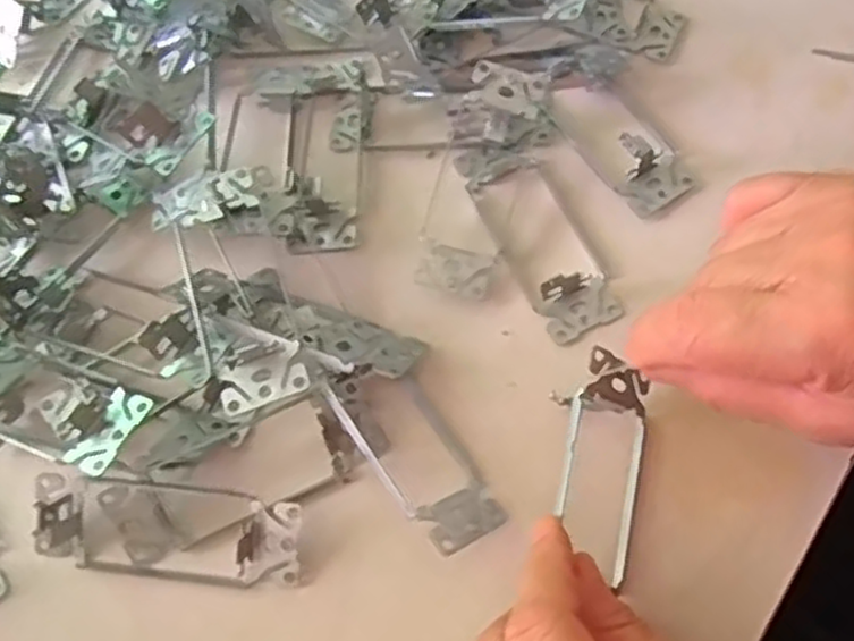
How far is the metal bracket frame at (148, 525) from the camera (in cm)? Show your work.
Edges: (34, 510), (299, 542)
True span: about 10.1 cm
Span in the image = sqrt((299 - 34)^2 + (542 - 510)^2) = 267 px
Focal length: about 800 px
Distance from the camera = focal length * true span / span in the image = 800 * 10.1 / 267 = 30.3 cm
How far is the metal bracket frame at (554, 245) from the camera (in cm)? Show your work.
Edges: (501, 173), (591, 331)
True span: about 8.0 cm
Span in the image = sqrt((591 - 501)^2 + (331 - 173)^2) = 182 px
Distance from the camera = focal length * true span / span in the image = 800 * 8.0 / 182 = 35.2 cm
